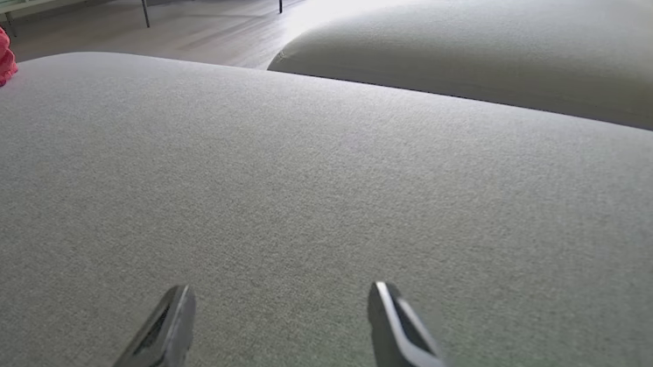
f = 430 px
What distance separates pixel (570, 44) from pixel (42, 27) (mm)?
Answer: 2602 millimetres
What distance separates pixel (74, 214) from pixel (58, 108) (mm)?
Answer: 163 millimetres
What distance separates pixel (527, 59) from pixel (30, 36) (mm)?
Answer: 2439 millimetres
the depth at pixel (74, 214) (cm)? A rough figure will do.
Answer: 21 centimetres
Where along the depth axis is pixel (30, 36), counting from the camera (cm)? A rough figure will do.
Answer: 216 centimetres
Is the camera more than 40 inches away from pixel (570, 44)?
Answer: nope
